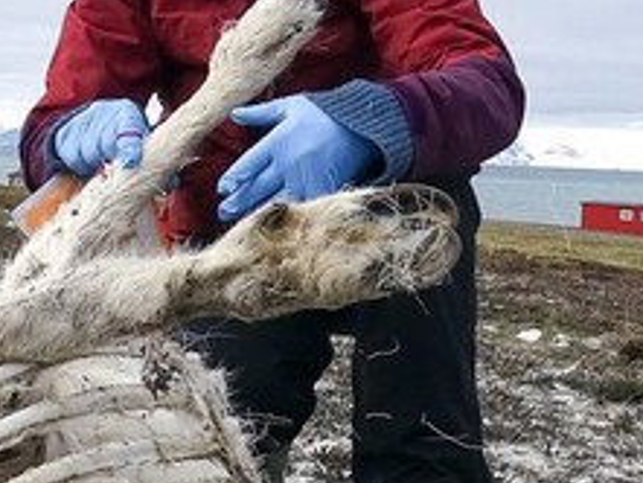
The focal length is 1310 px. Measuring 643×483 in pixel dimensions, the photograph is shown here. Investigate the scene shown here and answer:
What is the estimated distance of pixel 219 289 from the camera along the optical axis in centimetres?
239

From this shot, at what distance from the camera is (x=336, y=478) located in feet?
18.7

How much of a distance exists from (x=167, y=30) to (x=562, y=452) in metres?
3.64

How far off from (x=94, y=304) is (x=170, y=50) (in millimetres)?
1768

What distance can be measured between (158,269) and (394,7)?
1613 millimetres

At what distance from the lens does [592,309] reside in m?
16.4

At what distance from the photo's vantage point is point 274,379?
441 cm

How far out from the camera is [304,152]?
10.0ft

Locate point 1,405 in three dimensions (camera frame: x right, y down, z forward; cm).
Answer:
(-69, 36, 284)

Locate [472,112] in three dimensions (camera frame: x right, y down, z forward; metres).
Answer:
(0.39, -0.34, 3.41)

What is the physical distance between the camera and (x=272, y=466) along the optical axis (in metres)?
4.55

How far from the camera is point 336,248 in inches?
89.4

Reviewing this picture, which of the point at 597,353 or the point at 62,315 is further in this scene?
the point at 597,353

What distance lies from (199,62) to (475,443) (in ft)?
4.88

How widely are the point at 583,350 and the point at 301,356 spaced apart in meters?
7.82

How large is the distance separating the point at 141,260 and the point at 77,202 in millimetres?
392

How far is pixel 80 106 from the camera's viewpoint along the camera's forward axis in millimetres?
3990

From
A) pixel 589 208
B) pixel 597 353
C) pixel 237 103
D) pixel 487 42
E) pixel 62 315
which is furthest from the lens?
pixel 589 208

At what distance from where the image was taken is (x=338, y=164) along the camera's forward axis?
3082mm

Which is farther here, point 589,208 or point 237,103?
point 589,208

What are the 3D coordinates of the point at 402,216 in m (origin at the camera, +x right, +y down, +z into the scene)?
(0.14, -0.04, 2.33)

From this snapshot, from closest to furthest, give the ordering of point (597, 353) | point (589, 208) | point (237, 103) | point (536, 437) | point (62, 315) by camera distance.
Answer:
point (62, 315) < point (237, 103) < point (536, 437) < point (597, 353) < point (589, 208)

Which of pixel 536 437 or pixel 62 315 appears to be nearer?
pixel 62 315
